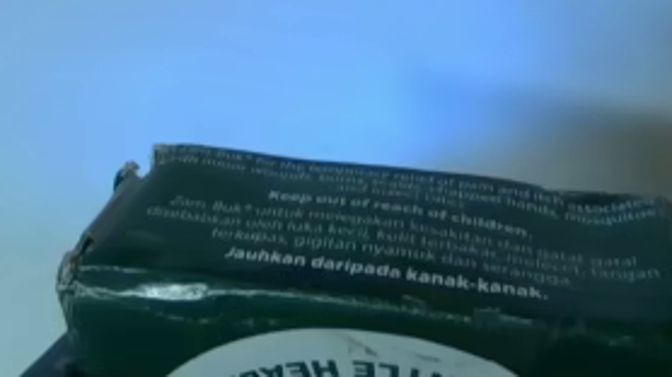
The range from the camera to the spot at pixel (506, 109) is 23.9cm.
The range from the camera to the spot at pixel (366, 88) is 23.7cm.
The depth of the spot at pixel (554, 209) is 8.7cm.
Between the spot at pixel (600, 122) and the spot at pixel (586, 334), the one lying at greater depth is the spot at pixel (600, 122).
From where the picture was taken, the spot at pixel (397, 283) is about 7.3cm away.
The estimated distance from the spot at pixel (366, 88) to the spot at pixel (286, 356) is 16.8cm.
